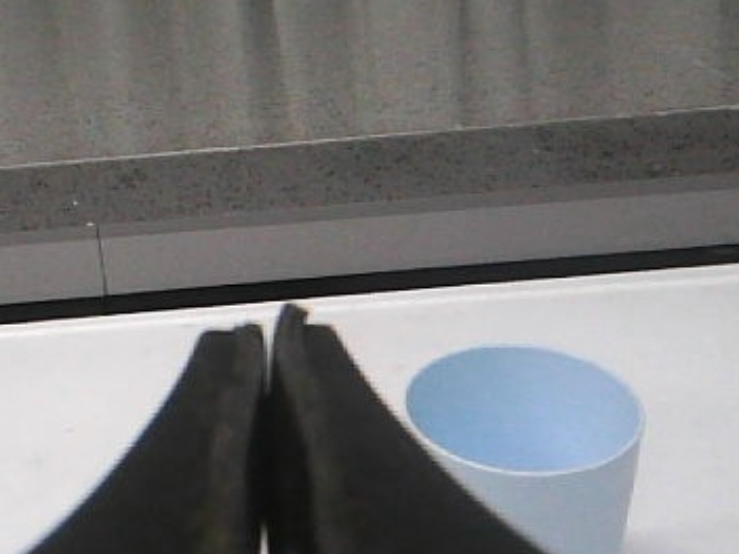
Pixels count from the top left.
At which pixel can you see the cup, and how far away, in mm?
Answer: (533, 439), 389 millimeters
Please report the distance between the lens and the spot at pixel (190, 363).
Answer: around 115 millimeters
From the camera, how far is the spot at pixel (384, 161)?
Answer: around 568 millimeters
